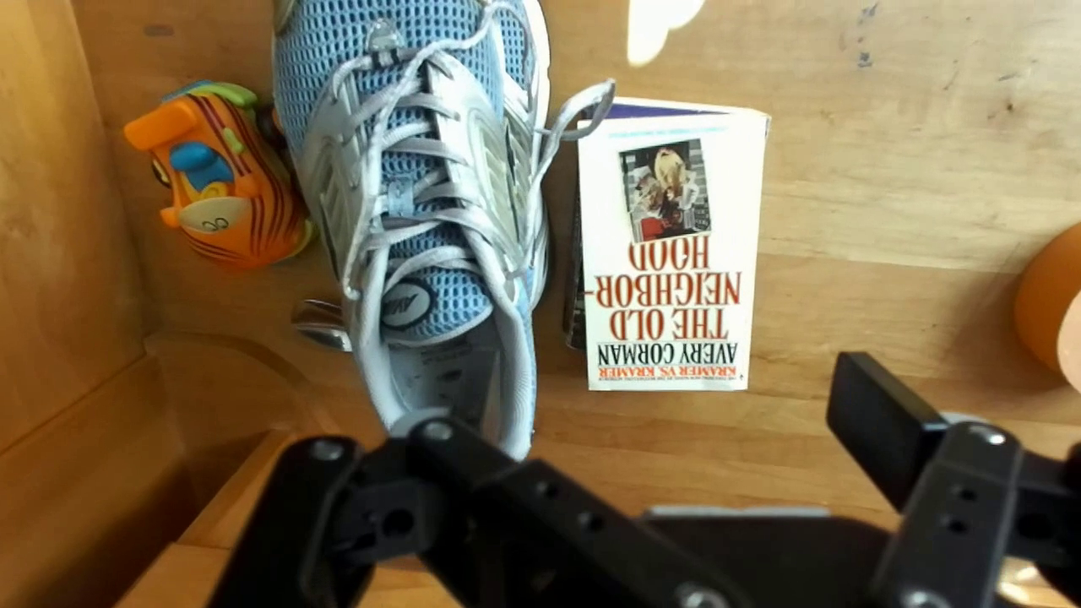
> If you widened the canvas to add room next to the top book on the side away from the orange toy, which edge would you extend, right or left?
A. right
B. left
A. right
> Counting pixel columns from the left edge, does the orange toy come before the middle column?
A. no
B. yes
B. yes
